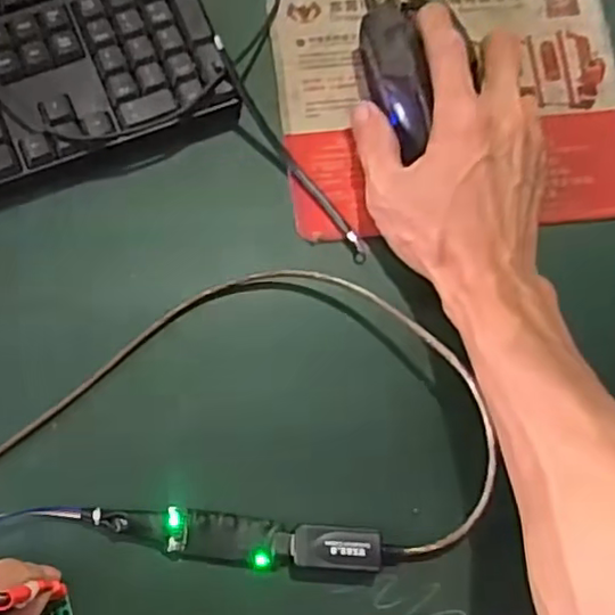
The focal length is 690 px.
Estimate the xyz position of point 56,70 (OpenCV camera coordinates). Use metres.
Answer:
(-0.154, -0.141, 0.425)

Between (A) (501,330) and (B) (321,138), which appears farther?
(B) (321,138)

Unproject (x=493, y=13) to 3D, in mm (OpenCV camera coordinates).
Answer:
(113, -185, 529)

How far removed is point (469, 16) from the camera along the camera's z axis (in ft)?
1.726

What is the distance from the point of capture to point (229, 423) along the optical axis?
40.5cm

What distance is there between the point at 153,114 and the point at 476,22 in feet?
0.752

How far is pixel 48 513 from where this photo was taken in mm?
342

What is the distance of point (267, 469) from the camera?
405mm

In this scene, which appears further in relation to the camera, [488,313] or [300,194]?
[300,194]

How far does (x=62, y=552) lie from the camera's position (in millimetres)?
352

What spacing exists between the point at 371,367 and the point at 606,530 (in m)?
0.149

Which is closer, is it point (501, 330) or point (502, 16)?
point (501, 330)

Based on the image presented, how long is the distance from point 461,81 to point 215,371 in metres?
0.205

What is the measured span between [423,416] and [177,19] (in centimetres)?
28.3

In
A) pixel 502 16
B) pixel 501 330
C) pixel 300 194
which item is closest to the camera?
pixel 501 330

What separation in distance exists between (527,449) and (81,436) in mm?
234

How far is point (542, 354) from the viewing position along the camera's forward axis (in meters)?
0.373

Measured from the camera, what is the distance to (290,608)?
1.243ft

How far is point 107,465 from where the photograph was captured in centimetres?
37.7

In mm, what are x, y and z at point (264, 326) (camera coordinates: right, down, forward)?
(-27, 13, 413)

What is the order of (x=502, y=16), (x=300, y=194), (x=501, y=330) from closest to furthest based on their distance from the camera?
(x=501, y=330)
(x=300, y=194)
(x=502, y=16)

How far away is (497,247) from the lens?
41.3 cm

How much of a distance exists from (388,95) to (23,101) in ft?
0.717
